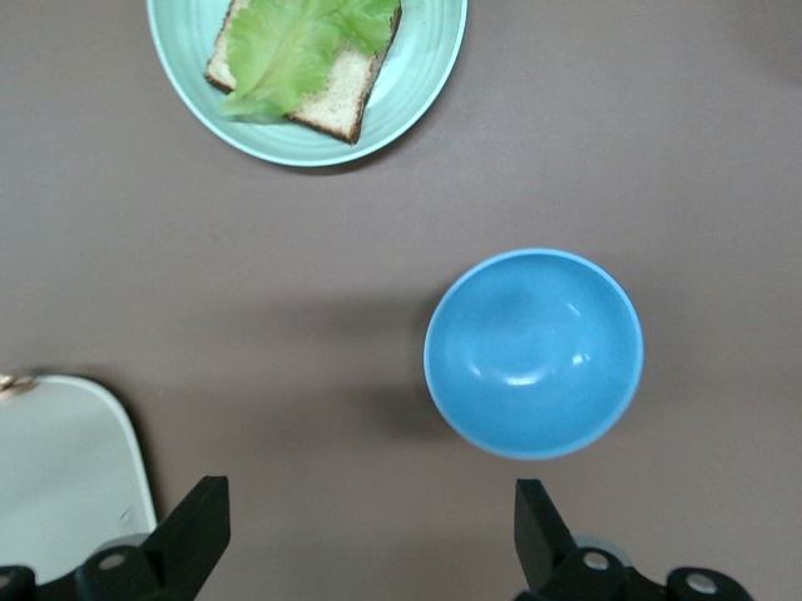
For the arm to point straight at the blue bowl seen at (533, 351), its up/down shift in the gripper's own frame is 1.5 cm up.
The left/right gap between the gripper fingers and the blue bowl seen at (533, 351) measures 10.0 cm right.
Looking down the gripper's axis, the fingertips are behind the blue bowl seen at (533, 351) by 17.8 cm.
